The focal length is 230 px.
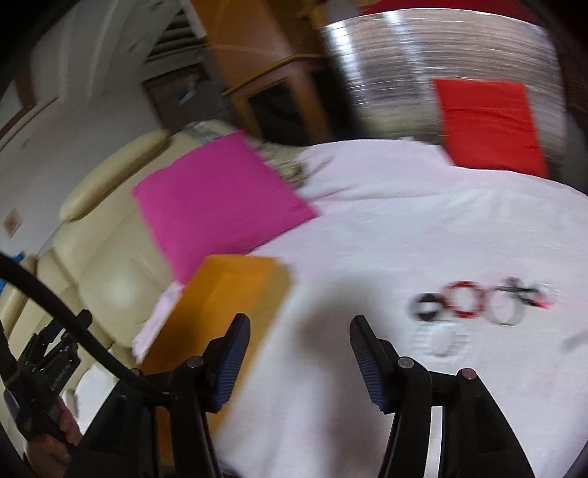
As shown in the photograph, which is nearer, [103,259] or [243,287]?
[243,287]

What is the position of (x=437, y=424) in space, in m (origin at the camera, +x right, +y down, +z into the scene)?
(0.147, 0.175, 0.157)

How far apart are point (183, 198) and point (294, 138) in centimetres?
62.7

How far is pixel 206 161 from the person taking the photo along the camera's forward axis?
1.721 feet

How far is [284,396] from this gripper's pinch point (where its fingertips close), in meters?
0.189

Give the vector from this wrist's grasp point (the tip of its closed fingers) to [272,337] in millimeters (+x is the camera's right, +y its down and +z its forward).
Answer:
(-40, 83, 199)

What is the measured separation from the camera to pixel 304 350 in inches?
11.58

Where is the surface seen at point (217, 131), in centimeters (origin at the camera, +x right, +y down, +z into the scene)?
(-35.2, -55.4, 82.5)

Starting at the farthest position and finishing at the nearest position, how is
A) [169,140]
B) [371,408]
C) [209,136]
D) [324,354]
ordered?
[209,136] → [169,140] → [324,354] → [371,408]

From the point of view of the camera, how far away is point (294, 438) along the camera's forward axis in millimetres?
207

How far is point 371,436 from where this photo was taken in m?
0.179

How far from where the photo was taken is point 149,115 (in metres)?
2.880

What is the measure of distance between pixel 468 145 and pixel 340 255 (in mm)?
602

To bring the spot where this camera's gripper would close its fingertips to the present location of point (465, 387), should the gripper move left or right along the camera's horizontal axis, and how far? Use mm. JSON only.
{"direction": "right", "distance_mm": 59}

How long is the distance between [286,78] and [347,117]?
356 millimetres

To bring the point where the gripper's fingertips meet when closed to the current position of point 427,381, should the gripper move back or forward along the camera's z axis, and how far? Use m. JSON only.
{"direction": "back", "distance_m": 0.069}

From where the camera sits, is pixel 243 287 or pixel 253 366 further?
pixel 243 287

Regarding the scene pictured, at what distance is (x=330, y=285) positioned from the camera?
0.364 m

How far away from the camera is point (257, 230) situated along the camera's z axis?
0.510 m

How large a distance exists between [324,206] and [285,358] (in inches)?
16.08

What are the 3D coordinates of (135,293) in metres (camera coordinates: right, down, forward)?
(-0.438, 0.093, 0.492)

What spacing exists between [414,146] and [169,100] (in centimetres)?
472.2

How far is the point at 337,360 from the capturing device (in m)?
0.267

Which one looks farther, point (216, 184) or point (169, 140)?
point (169, 140)

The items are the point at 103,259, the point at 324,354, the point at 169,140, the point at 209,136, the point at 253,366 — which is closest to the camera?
the point at 324,354

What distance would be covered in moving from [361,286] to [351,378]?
0.474 feet

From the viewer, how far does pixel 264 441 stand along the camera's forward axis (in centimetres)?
21.5
